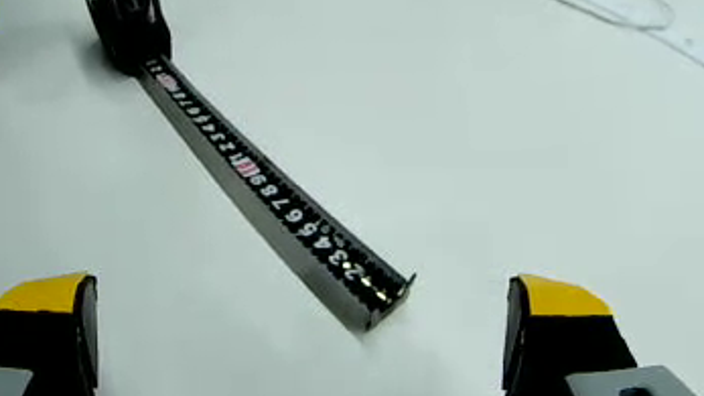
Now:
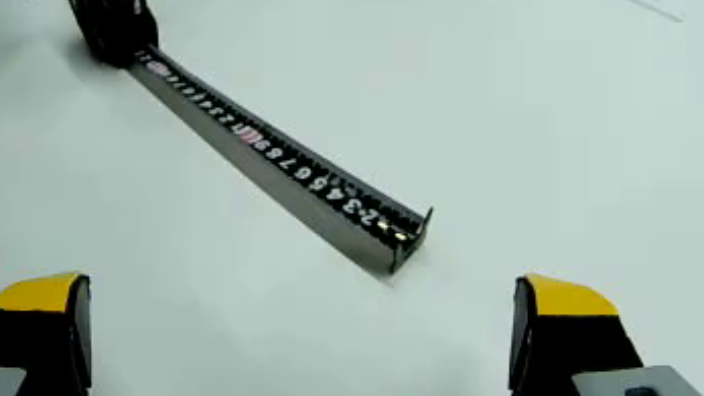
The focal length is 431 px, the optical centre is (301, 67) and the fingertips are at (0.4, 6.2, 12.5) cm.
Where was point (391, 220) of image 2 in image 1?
[374, 278]
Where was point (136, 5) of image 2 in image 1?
[151, 13]
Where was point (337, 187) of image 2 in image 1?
[326, 236]
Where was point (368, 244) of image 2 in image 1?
[347, 300]
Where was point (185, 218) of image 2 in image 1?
[175, 245]
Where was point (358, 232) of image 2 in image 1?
[339, 287]
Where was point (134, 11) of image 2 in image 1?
[148, 19]
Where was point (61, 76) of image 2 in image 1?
[74, 75]
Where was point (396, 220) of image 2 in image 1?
[379, 278]
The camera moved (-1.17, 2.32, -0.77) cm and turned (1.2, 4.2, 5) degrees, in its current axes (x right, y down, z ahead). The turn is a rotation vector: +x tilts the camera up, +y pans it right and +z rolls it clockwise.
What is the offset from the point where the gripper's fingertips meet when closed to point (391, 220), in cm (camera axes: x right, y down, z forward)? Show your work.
Match in image 1: (374, 278)
Lens distortion: too large to triangulate
Estimated depth ≈ 16.9 cm
Right of the camera ≈ 3.7 cm
Down from the camera ≈ 6.4 cm
From the fingertips = (right, down, depth) - fingertips = (3.7, 6.4, 16.9) - (0.4, 6.2, 12.5) = (3.3, 0.2, 4.4) cm
Would the fingertips close on that exact spot? no
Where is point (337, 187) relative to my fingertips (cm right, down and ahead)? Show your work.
Match in image 1: (326, 236)
Lens distortion: too large to triangulate
Estimated depth ≈ 18.8 cm
Right of the camera ≈ 1.6 cm
Down from the camera ≈ 5.4 cm
From the fingertips = (right, down, depth) - fingertips = (1.6, 5.4, 18.8) - (0.4, 6.2, 12.5) = (1.2, -0.8, 6.3) cm
Would the fingertips close on that exact spot? no
